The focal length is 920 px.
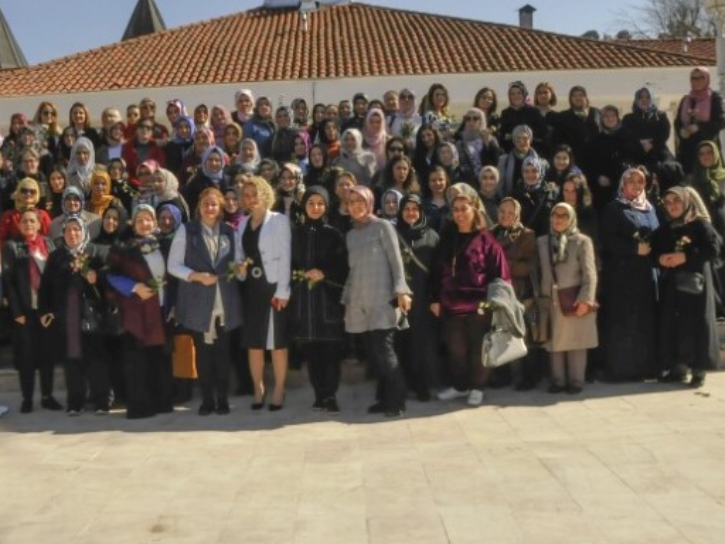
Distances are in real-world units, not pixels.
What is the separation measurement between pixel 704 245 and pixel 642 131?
183 cm

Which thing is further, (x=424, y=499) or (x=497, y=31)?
(x=497, y=31)

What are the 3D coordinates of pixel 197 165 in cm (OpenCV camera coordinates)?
(-178, -116, 989)

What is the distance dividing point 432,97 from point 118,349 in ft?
14.6

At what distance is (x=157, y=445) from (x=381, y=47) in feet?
62.2

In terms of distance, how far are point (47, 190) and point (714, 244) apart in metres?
6.32

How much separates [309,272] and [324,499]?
267 cm

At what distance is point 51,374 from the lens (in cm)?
816

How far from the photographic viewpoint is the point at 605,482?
224 inches

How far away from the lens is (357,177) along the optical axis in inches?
368

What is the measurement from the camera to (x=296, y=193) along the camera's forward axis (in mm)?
8565

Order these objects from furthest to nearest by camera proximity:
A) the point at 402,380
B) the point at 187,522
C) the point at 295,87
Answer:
the point at 295,87
the point at 402,380
the point at 187,522

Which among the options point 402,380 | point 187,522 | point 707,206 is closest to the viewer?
point 187,522

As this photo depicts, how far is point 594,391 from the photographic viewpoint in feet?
27.4

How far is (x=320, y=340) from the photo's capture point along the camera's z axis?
7750 millimetres

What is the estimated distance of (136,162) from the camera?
33.2 feet

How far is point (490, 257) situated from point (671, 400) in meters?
1.93

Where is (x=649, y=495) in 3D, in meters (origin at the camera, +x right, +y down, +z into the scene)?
(1.64, 1.28, 5.44)

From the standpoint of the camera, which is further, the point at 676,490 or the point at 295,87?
the point at 295,87

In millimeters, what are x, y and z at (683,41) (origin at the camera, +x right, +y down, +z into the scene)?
(10056, -7238, 29678)

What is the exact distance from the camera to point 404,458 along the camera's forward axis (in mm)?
6290

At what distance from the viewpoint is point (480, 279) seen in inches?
311

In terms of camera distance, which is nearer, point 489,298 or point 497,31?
point 489,298
